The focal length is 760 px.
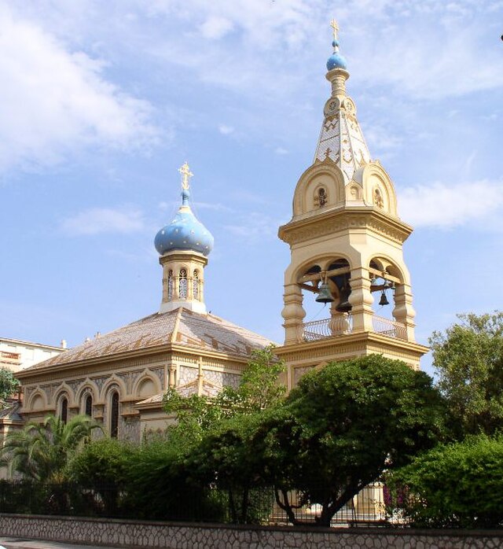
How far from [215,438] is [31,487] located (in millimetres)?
8185

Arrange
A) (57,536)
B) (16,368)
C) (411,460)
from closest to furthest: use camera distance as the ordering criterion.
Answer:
(411,460), (57,536), (16,368)

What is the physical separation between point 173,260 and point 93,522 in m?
17.6

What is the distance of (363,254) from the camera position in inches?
986

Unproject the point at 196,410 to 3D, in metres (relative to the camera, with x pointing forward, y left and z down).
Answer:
(20.28, 1.46, 3.63)

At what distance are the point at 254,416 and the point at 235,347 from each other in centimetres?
1416

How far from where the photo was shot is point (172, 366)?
28047 millimetres

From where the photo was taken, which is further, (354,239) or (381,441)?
(354,239)

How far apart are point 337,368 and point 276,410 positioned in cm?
159

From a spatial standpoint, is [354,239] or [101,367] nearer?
[354,239]

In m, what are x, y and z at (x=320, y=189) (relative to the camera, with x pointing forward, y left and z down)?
(27.06, -2.45, -3.04)

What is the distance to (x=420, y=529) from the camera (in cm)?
1362

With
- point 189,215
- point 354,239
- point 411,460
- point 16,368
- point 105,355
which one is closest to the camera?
point 411,460

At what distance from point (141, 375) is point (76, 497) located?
852 centimetres

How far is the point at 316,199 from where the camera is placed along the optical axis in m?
27.1

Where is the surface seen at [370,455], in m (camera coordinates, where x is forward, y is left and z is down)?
(14.74, -2.31, 3.51)

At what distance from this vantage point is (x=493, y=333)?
662 inches

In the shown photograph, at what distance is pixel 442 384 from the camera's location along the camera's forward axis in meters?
16.5

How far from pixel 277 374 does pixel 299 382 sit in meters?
6.16

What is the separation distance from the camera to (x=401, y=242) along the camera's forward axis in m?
27.2

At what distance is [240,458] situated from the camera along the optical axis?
52.6 feet

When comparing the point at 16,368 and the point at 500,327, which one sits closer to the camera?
the point at 500,327

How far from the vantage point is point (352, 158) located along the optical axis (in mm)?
27016
